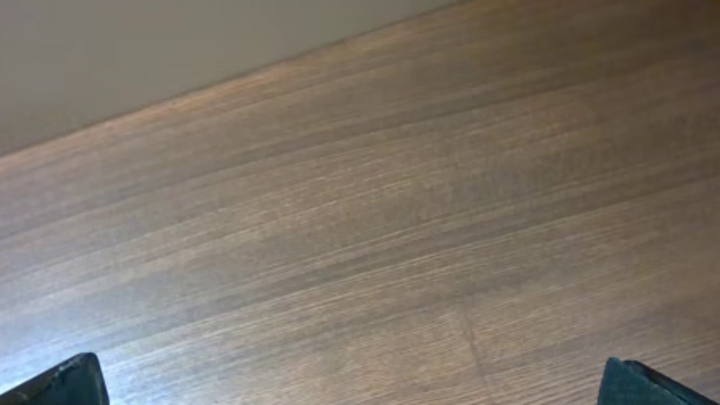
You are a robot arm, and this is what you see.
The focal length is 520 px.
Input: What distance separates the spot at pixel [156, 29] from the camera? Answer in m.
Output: approx. 0.438 metres
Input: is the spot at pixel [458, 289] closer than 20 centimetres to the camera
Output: no
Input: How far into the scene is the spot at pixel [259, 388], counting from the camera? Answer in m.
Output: approx. 0.395 metres
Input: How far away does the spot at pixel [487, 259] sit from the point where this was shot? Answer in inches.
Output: approx. 16.2 inches
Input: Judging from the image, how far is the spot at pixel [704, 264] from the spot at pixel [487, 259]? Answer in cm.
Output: approx. 16.3 centimetres
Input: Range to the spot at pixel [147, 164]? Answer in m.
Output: approx. 0.493 metres
